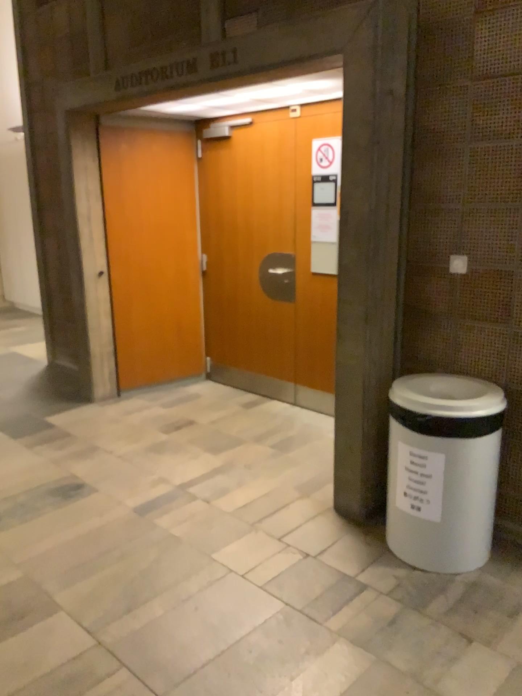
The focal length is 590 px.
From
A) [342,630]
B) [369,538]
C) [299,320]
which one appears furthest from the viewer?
[299,320]

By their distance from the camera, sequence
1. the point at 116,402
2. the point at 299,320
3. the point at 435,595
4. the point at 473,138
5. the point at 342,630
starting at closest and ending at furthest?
the point at 342,630 → the point at 435,595 → the point at 473,138 → the point at 299,320 → the point at 116,402

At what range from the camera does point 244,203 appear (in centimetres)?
438

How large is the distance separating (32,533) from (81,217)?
2.41 meters

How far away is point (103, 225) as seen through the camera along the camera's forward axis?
4.32m

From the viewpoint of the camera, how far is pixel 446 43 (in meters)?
2.46

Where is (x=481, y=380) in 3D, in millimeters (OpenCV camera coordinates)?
(984, 179, 2600)

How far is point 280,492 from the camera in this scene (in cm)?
308

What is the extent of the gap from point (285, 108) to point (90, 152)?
4.71ft

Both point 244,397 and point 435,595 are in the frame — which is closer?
point 435,595

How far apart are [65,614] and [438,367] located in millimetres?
1888

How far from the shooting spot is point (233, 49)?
113 inches

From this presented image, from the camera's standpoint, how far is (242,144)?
4305 mm

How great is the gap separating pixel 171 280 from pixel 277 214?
1.06 m

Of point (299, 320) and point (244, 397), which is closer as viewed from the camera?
point (299, 320)

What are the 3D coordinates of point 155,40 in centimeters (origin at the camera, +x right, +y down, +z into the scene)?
(-66, -189, 370)

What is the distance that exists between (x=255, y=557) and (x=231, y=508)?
437 mm

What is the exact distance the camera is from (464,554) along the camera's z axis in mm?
2398

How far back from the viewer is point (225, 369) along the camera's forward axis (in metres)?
4.87

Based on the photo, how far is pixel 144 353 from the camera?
4.70 metres

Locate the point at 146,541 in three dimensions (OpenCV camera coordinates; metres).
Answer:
(-0.51, 0.91, 2.64)

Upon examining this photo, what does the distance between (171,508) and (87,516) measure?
16.0 inches

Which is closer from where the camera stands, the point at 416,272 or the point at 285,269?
the point at 416,272
